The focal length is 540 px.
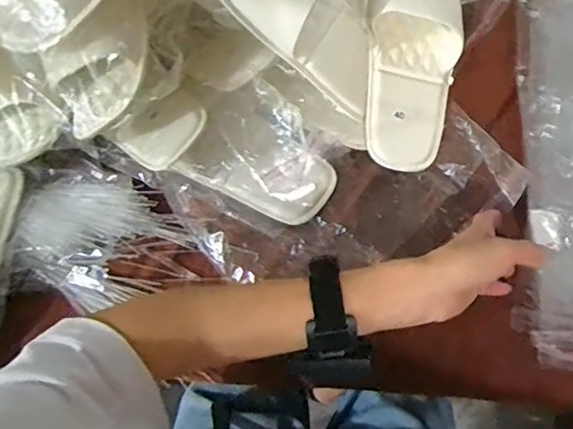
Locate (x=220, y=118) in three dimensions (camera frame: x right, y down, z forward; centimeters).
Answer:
(-5.9, -9.2, 53.8)

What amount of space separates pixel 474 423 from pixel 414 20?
92.4 cm

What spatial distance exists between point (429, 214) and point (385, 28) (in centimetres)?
18.8

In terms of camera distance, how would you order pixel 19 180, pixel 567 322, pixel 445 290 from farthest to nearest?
pixel 19 180 > pixel 567 322 > pixel 445 290

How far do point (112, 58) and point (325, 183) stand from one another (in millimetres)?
213

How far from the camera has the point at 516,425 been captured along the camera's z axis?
1.090 meters

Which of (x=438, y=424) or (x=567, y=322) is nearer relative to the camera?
(x=567, y=322)

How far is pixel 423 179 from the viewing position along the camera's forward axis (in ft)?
1.716

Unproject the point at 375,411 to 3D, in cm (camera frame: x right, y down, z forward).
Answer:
(11.5, 25.1, 67.1)

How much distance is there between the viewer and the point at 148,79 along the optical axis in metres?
0.521

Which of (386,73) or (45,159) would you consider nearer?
(386,73)

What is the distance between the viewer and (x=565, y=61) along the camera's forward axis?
0.493m

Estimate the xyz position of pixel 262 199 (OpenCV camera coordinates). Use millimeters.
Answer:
(-20, -14, 536)

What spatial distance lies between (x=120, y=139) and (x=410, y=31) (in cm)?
31.1

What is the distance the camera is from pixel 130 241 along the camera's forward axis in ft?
1.879

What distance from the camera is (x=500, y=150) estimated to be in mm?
504

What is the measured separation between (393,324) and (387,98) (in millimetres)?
238

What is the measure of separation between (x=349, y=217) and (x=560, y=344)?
230mm

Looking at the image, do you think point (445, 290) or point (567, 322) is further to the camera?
point (567, 322)

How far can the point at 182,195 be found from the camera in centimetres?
54.8

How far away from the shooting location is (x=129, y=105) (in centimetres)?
51.1

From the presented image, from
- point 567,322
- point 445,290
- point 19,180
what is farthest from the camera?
point 19,180

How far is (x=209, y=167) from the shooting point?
0.517 meters
